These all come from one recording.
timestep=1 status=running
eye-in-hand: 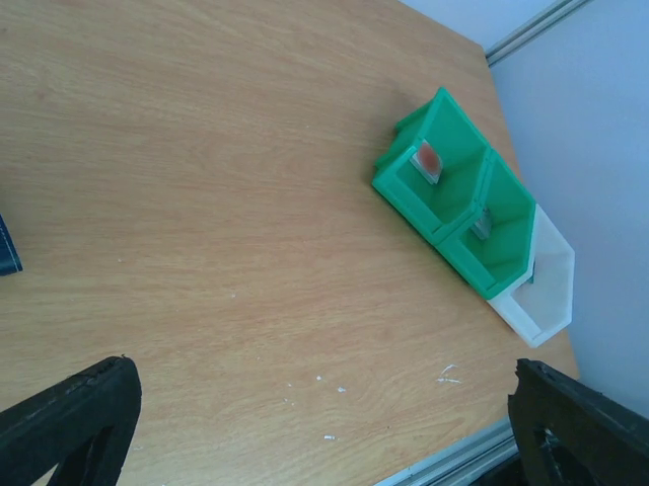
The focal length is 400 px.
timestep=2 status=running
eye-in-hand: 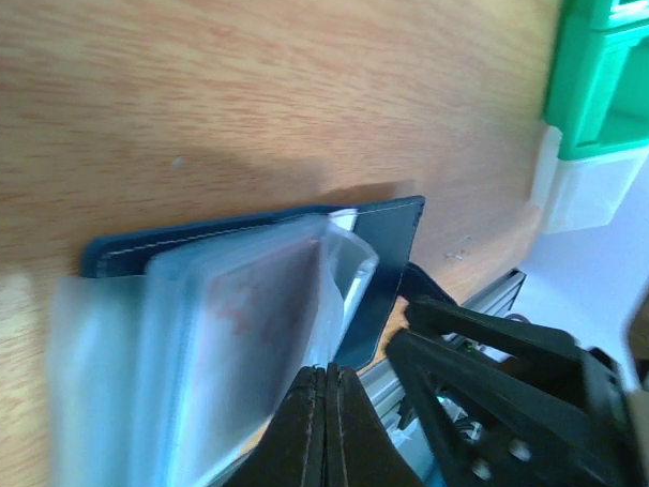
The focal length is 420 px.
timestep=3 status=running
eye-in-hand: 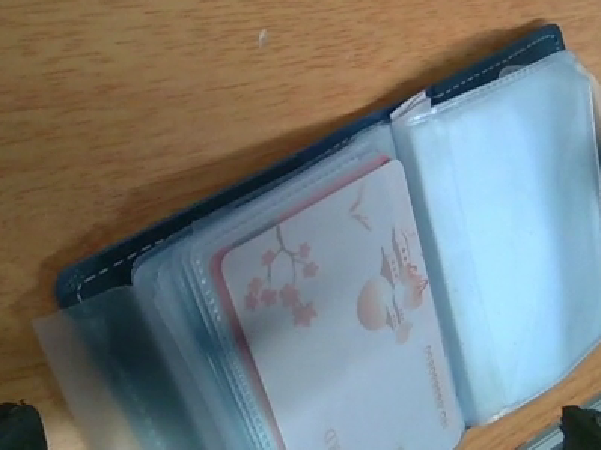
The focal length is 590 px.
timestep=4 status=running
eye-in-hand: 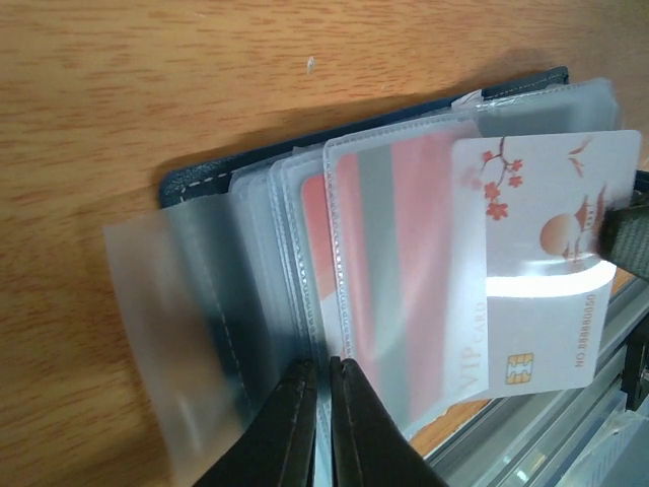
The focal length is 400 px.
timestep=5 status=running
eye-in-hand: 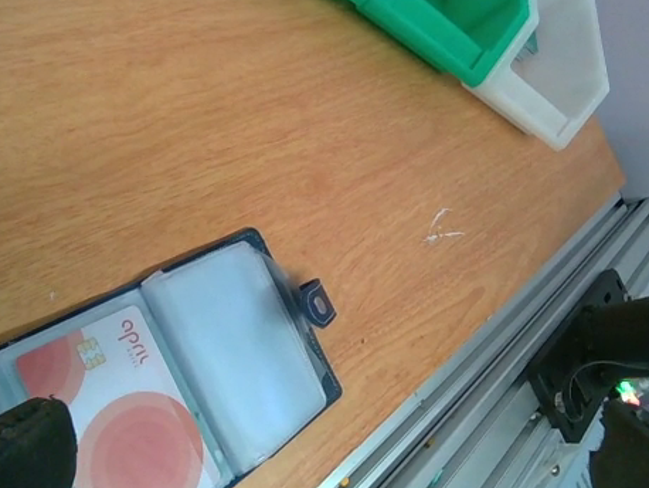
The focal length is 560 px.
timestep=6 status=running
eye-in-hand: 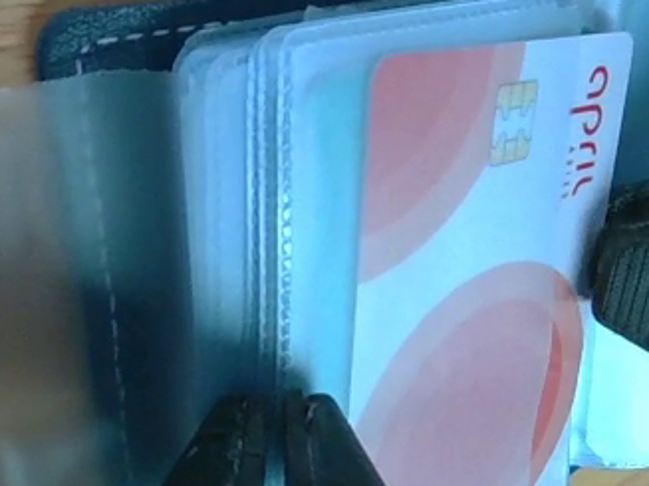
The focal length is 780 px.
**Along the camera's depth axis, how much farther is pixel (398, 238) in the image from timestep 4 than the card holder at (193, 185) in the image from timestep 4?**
Approx. 2.2 centimeters

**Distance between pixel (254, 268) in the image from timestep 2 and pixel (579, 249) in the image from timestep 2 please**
Approx. 67.1 centimeters

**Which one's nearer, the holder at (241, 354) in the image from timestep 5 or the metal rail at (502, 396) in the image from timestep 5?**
The holder

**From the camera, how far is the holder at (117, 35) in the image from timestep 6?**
Approx. 7.6 centimeters

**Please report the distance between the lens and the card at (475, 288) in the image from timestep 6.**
Approx. 11.0 centimeters

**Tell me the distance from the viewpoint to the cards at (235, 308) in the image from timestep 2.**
Approx. 11.7 centimeters

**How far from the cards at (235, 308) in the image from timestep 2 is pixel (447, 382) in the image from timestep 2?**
Approx. 11.5 centimeters

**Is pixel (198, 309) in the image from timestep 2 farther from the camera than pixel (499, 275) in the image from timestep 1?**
No

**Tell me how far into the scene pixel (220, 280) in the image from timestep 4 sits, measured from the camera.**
Approx. 8.2 centimeters

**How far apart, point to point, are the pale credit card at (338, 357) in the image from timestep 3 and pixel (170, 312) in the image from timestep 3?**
Approx. 4.2 centimeters

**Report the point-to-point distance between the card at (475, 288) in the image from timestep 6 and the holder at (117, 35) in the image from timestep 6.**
Approx. 6.0 centimeters

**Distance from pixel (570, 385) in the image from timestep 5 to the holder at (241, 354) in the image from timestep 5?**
Approx. 28.6 centimeters

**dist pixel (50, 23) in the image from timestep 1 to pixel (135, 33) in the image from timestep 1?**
Approx. 6.9 centimeters

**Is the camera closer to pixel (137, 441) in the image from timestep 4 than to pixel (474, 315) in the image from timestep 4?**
Yes

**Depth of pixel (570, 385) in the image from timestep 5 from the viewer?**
Approx. 42.5 centimeters

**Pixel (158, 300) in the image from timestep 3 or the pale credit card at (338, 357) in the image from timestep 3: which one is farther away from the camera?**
The pale credit card at (338, 357) in the image from timestep 3

